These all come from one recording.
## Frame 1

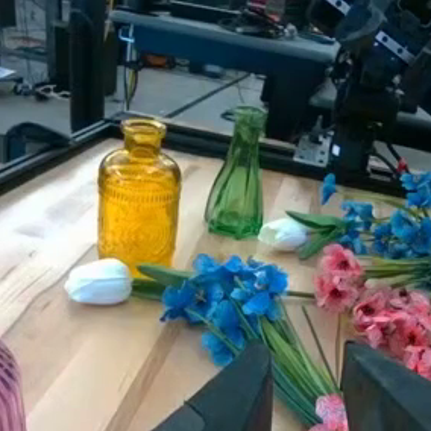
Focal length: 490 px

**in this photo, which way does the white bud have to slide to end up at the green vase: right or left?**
right

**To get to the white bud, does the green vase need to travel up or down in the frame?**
down

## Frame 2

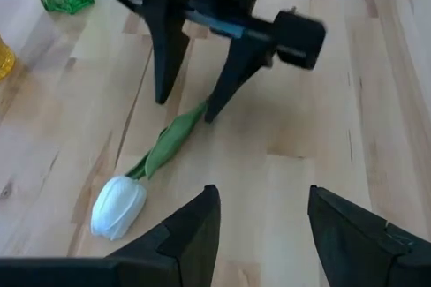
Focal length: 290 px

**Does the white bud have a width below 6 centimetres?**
yes

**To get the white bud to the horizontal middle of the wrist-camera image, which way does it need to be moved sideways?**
right

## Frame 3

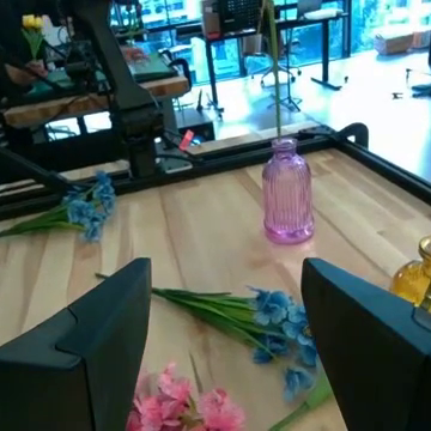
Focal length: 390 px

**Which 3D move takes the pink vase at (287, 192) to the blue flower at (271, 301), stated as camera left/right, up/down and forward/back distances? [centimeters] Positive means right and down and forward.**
[-4.2, 10.3, -12.1]

